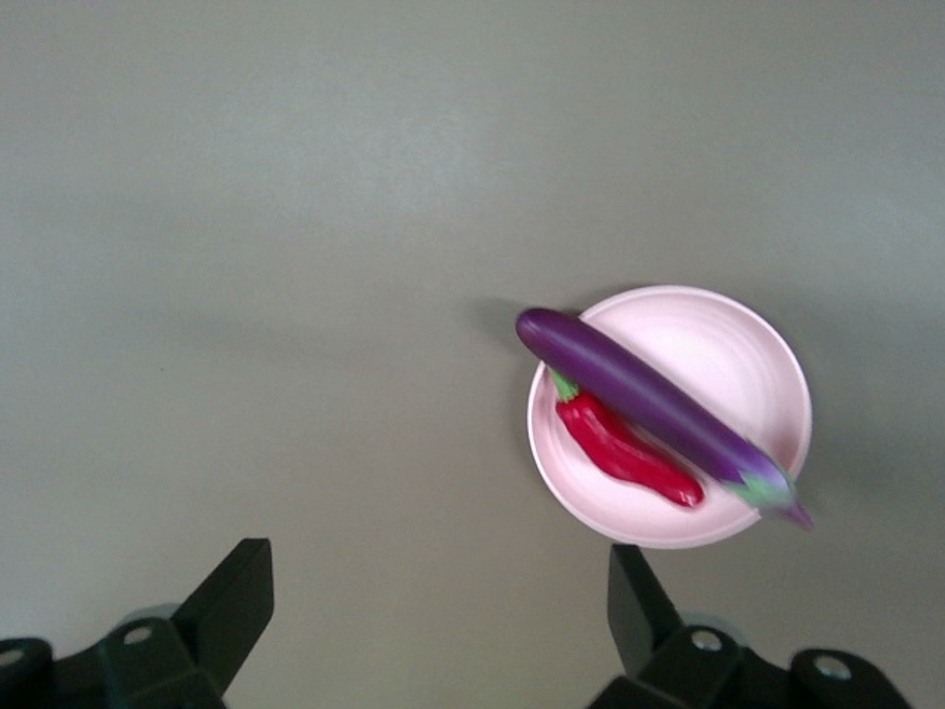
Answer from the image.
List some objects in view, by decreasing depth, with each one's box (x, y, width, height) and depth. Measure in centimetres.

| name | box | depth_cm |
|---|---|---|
| pink plate | [529, 285, 283, 263] | 41.9 |
| red chili pepper | [551, 371, 153, 137] | 40.7 |
| purple eggplant | [515, 309, 297, 220] | 37.8 |

